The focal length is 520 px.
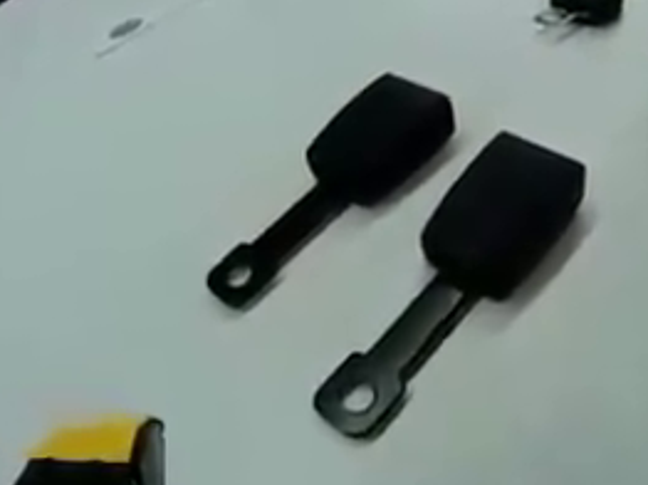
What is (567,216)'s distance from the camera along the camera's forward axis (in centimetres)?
21.6

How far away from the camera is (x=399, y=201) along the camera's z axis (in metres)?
0.262

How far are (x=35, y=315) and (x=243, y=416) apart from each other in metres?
0.144

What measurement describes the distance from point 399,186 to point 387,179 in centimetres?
1.1

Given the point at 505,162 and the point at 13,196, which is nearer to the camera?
the point at 505,162

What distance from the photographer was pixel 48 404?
0.226m

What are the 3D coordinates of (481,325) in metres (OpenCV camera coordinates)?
(0.064, 0.036, 0.210)

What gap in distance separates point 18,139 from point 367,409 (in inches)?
14.69

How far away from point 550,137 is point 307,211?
0.464 ft

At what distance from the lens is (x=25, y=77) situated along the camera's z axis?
18.75 inches

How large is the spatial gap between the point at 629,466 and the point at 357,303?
0.132 m

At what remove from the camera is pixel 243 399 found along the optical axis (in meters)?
0.212

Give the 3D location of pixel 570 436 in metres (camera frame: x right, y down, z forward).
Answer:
(0.088, 0.076, 0.171)

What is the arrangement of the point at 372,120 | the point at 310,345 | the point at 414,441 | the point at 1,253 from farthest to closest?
1. the point at 1,253
2. the point at 372,120
3. the point at 310,345
4. the point at 414,441

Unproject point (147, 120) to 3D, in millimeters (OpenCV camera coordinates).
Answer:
(-132, -85, 361)

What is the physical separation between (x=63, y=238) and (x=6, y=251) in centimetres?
5.1

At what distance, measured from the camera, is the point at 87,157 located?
348 millimetres

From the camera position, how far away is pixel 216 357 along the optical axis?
8.96 inches

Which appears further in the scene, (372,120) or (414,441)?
(372,120)

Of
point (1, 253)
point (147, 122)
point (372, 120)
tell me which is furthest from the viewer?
point (147, 122)

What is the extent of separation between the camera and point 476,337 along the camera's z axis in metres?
0.207

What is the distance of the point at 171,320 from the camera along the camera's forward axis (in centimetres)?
24.5

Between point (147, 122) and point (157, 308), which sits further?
point (147, 122)
